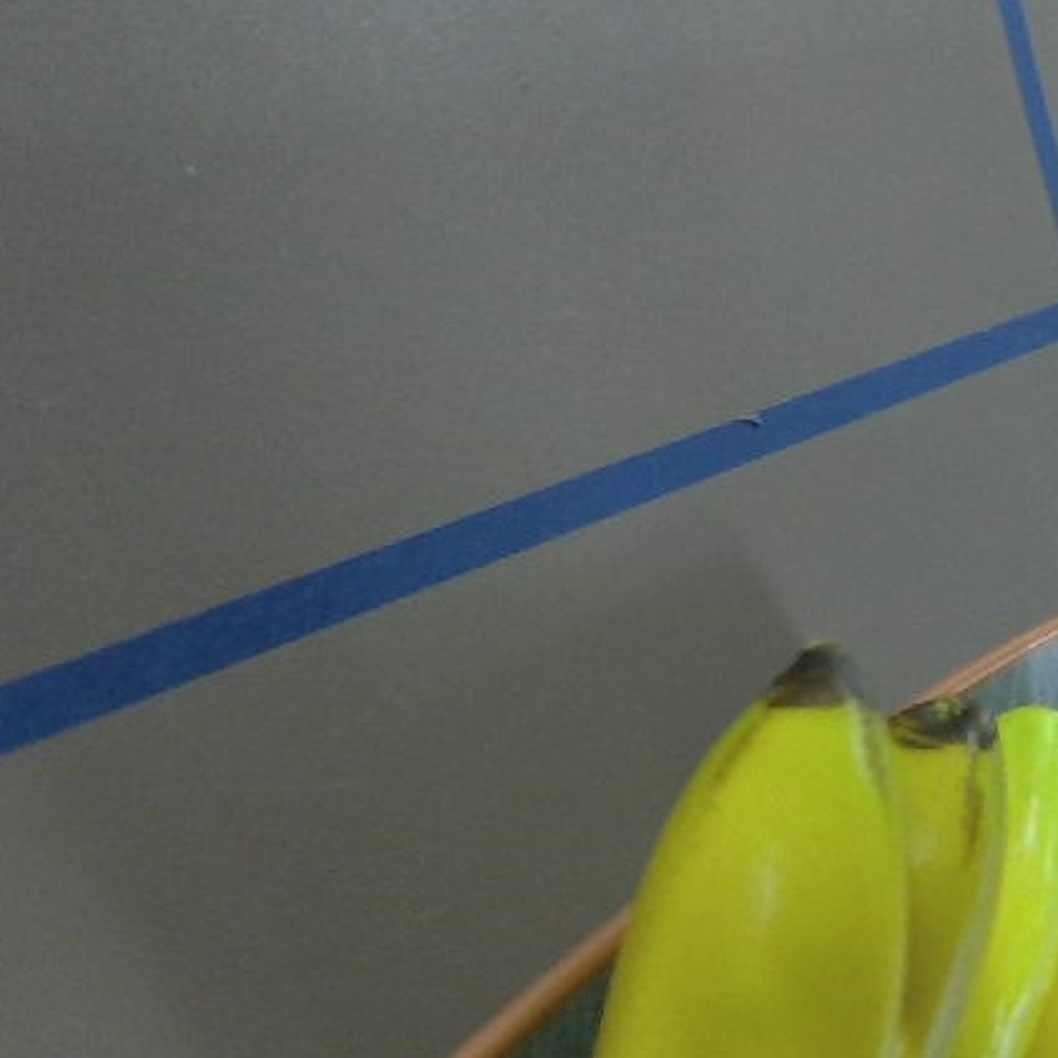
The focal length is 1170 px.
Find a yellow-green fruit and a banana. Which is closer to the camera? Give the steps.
Yellow-green fruit: pixel (1041, 830), depth ≈ 18.1 cm
Banana: pixel (745, 1051), depth ≈ 12.5 cm
Comparison: 12.5 < 18.1
Closer to the camera: banana
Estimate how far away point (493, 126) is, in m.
0.233
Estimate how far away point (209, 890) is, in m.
0.193
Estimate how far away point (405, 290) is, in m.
0.220
